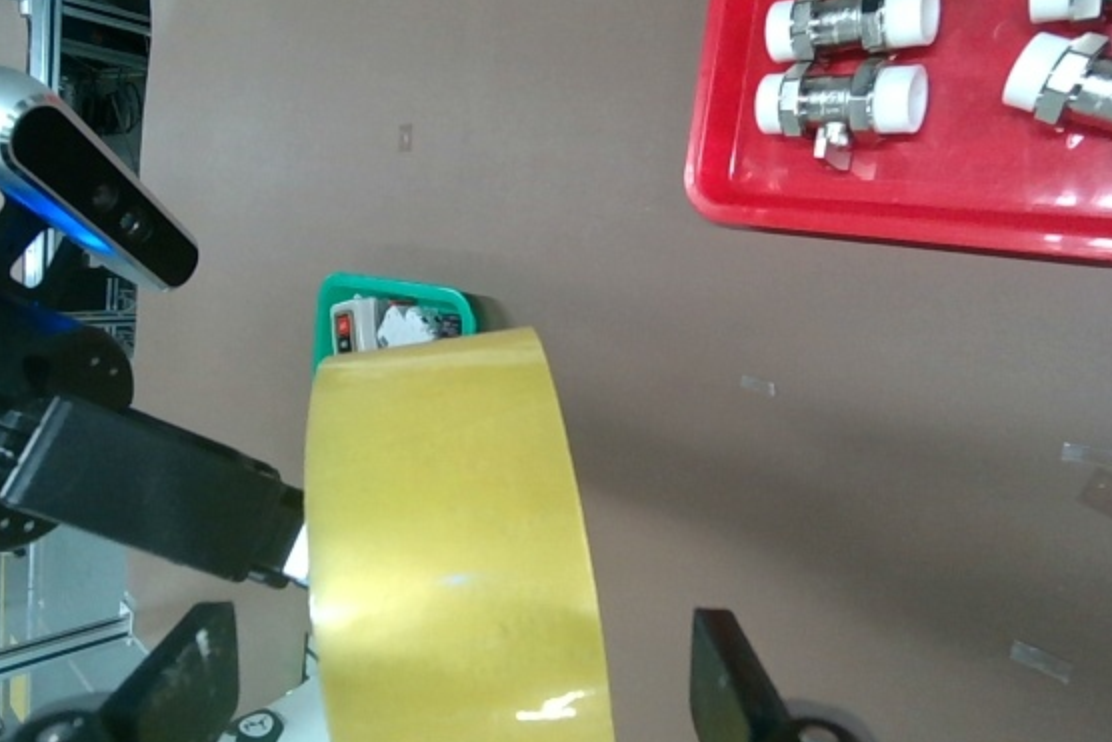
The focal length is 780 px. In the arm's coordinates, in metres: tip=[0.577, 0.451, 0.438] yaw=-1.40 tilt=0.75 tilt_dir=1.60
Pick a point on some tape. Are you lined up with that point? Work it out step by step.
Tape: pixel (459, 629)
Going straight down, the gripper lands at: (472, 624)
Offset right in the image ≈ 0.008 m
Offset up in the image ≈ 0.005 m
Image right, in the arm's axes = (cos(yaw), sin(yaw)) = (cos(-1.40), sin(-1.40)) = (0.170, -0.985)
Image up, in the arm's axes = (-sin(yaw), cos(yaw)) = (0.985, 0.170)
Move = offset right · image right + offset up · image up = 0.008 · (0.170, -0.985) + 0.005 · (0.985, 0.170) = (0.006, -0.007) m
New position = tip + move = (0.577, 0.451) + (0.006, -0.007) = (0.583, 0.444) m
Distance to move = √(0.006² + (-0.007)²) = 0.009 m
Lined up (within 0.02 m)? 0.009 < 0.02, so yes
